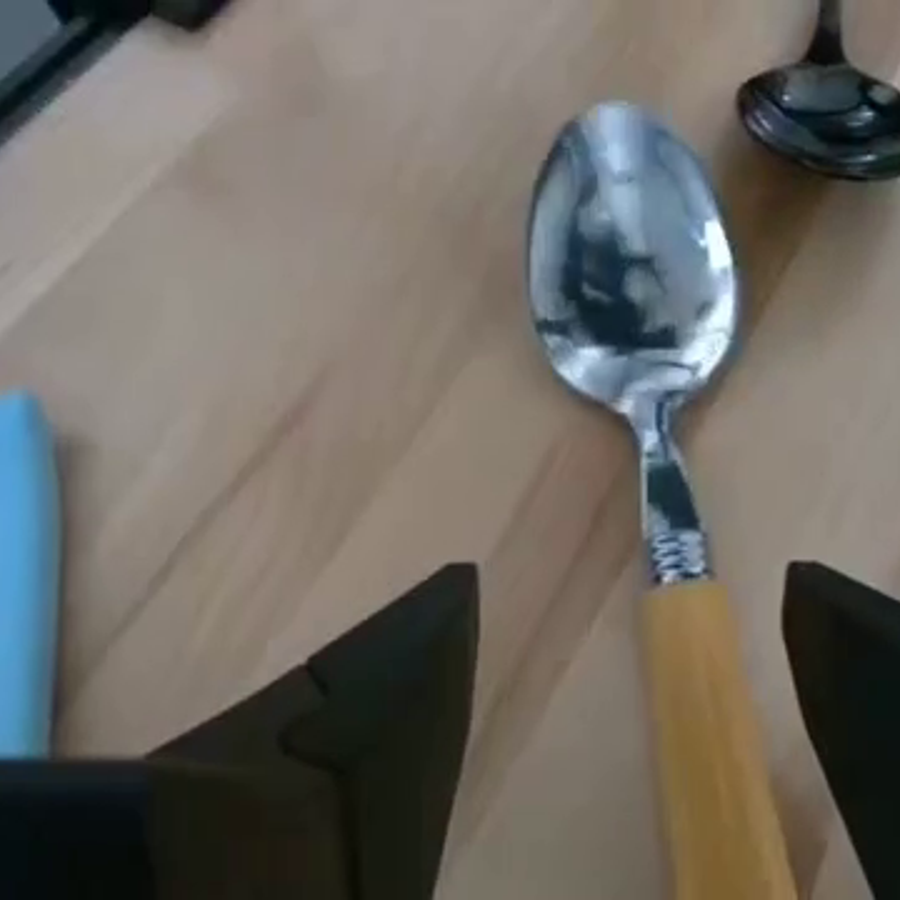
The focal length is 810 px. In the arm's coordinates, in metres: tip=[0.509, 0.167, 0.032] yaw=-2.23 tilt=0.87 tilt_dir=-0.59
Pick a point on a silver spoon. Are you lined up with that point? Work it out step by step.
Silver spoon: pixel (633, 266)
Where the gripper would land, going straight down: (629, 649)
Error right in the picture ≈ 0.004 m
Error up in the picture ≈ 0.070 m
Picture right, in the arm's axes = (cos(yaw), sin(yaw)) = (cos(-2.23), sin(-2.23)) = (-0.612, -0.790)
Picture up, in the arm's axes = (-sin(yaw), cos(yaw)) = (0.790, -0.612)
Move = error right * picture right + error up * picture up = 0.004 * (-0.612, -0.790) + 0.070 * (0.790, -0.612) = (0.053, -0.046) m
Target = tip + move = (0.509, 0.167) + (0.053, -0.046) = (0.562, 0.121) m
Length of the move = sqrt(0.053^2 + (-0.046)^2) = 0.070 m
Lined up (within 0.02 m)? 0.070 >= 0.02, so no
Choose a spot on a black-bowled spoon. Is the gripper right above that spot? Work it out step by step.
Black-bowled spoon: pixel (828, 113)
Where the gripper would land, going straight down: (629, 649)
Error right in the picture ≈ 0.045 m
Error up in the picture ≈ 0.106 m
Picture right, in the arm's axes = (cos(yaw), sin(yaw)) = (cos(-2.23), sin(-2.23)) = (-0.612, -0.790)
Picture up, in the arm's axes = (-sin(yaw), cos(yaw)) = (0.790, -0.612)
Move = error right * picture right + error up * picture up = 0.045 * (-0.612, -0.790) + 0.106 * (0.790, -0.612) = (0.056, -0.100) m
Target = tip + move = (0.509, 0.167) + (0.056, -0.100) = (0.565, 0.067) m
Length of the move = sqrt(0.056^2 + (-0.100)^2) = 0.115 m
Lined up (within 0.02 m)? 0.115 >= 0.02, so no
